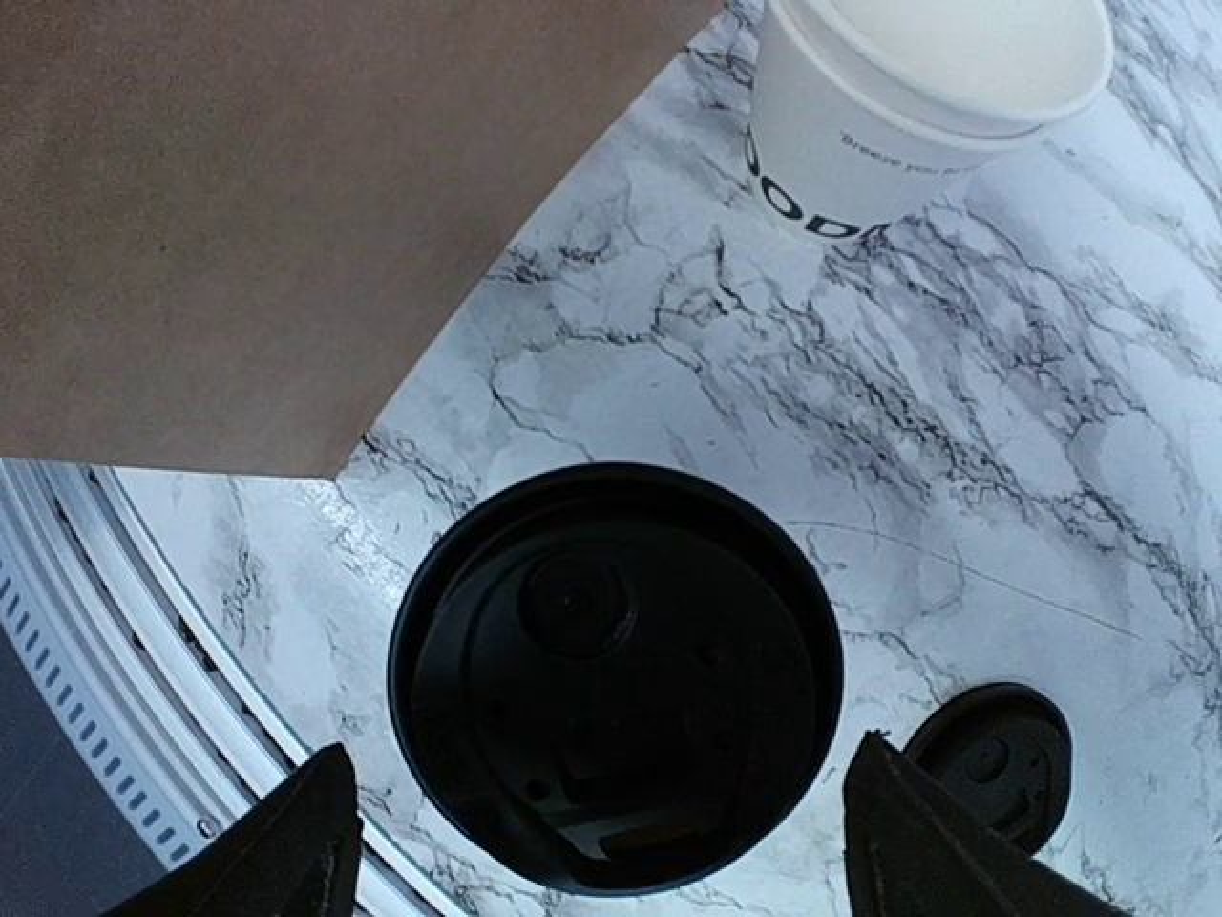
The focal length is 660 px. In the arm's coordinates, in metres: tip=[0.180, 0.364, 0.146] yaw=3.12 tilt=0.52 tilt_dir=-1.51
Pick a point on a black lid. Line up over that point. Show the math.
Black lid: at (615, 673)
Spot straight below the gripper: (605, 758)
Offset right in the image ≈ 0.002 m
Offset up in the image ≈ 0.016 m
Image right, in the arm's axes = (cos(yaw), sin(yaw)) = (cos(3.12), sin(3.12)) = (-1.000, 0.022)
Image up, in the arm's axes = (-sin(yaw), cos(yaw)) = (-0.022, -1.000)
Move = offset right · image right + offset up · image up = 0.002 · (-1.000, 0.022) + 0.016 · (-0.022, -1.000) = (-0.002, -0.016) m
New position = tip + move = (0.180, 0.364) + (-0.002, -0.016) = (0.178, 0.348) m
Length of the move = √((-0.002)² + (-0.016)²) = 0.016 m
Lined up before moving (within 0.02 m)? 0.016 < 0.02, so yes
